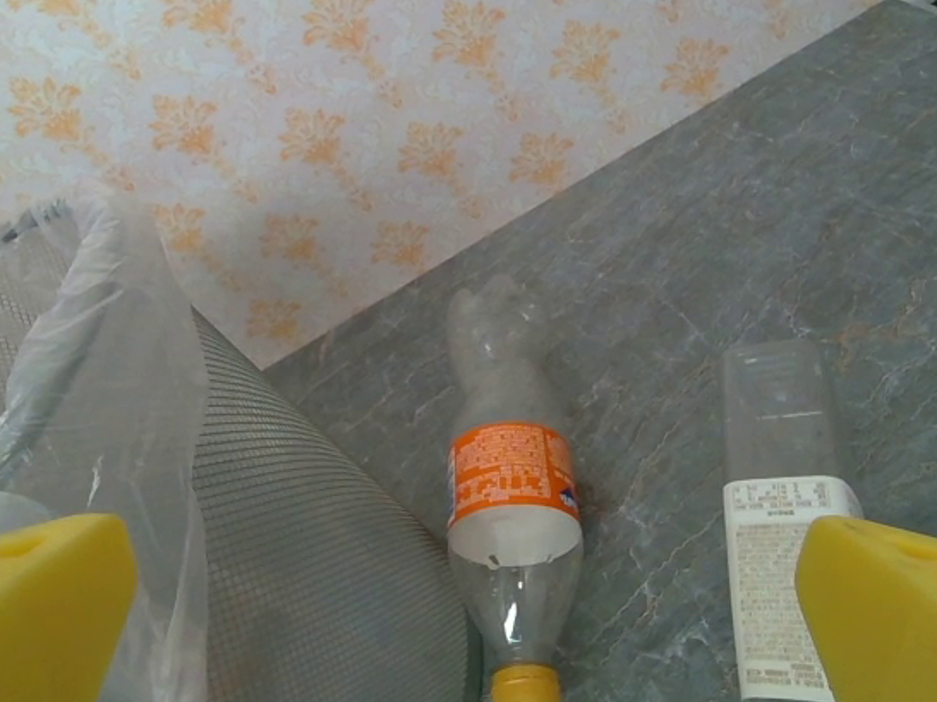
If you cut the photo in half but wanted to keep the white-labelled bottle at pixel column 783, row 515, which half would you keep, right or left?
right
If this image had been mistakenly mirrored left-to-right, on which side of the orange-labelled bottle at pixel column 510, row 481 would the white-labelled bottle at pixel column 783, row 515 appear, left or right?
left
